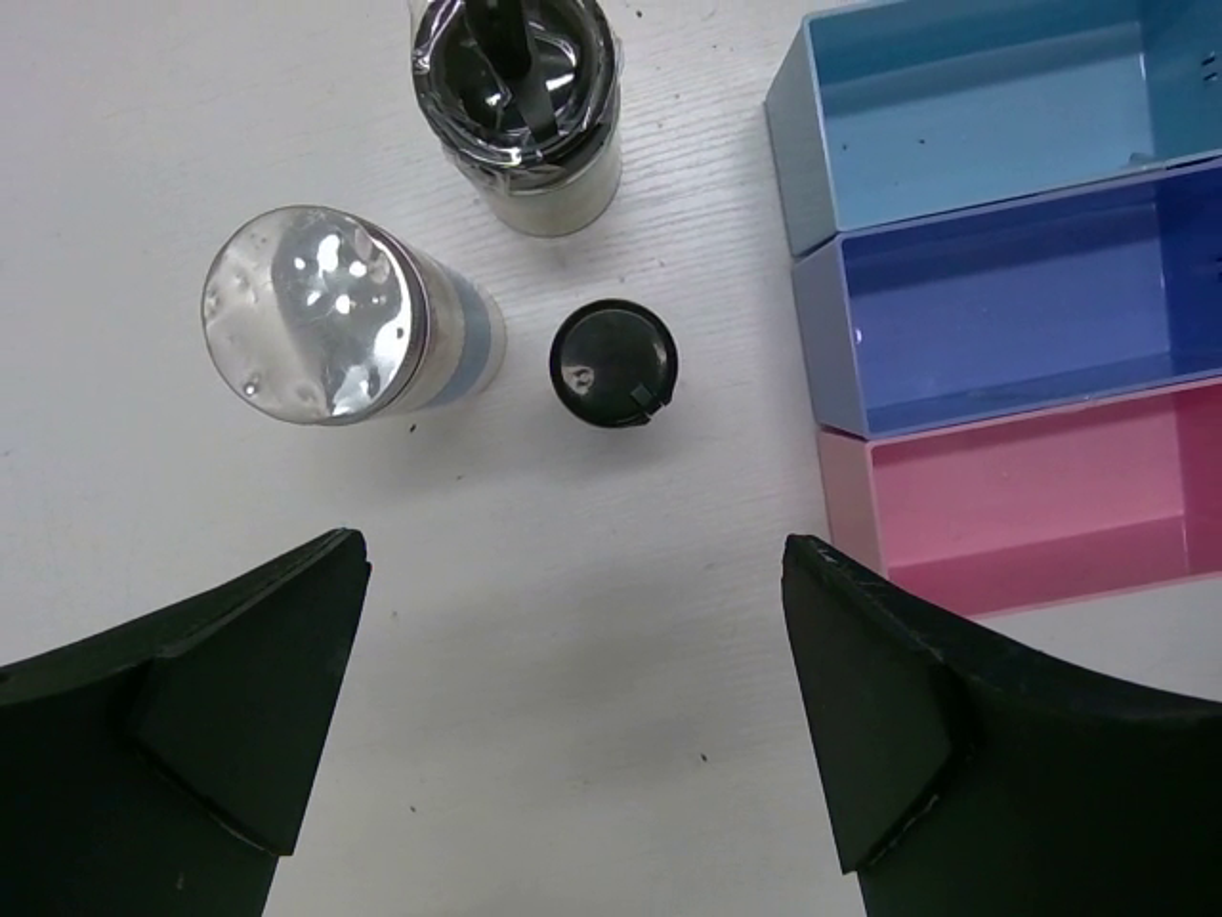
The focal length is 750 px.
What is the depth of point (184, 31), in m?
0.329
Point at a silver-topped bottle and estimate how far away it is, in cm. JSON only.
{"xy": [337, 325], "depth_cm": 19.3}
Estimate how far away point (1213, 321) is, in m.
0.305
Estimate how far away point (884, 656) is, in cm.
9.5
